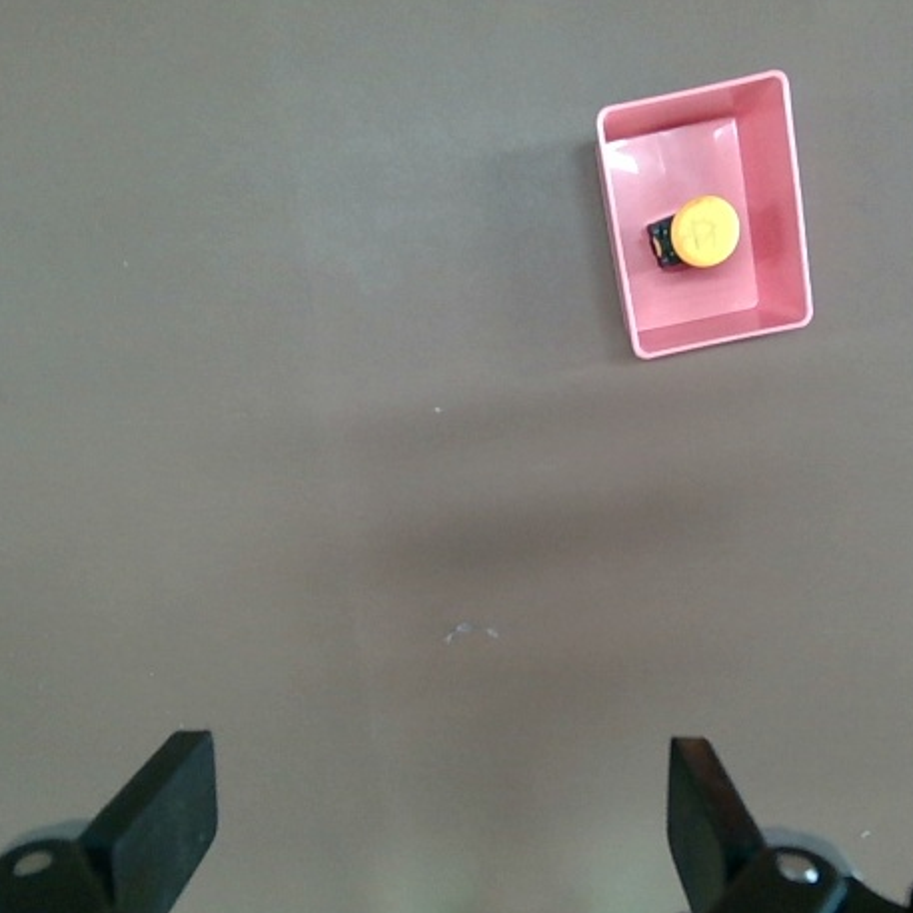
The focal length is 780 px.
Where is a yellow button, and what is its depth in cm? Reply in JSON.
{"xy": [706, 222], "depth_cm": 44.0}
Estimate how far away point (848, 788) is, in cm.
62.5
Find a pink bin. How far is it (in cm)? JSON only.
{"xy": [716, 140], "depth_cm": 50.1}
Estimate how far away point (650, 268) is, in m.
0.522
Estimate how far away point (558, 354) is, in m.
0.536
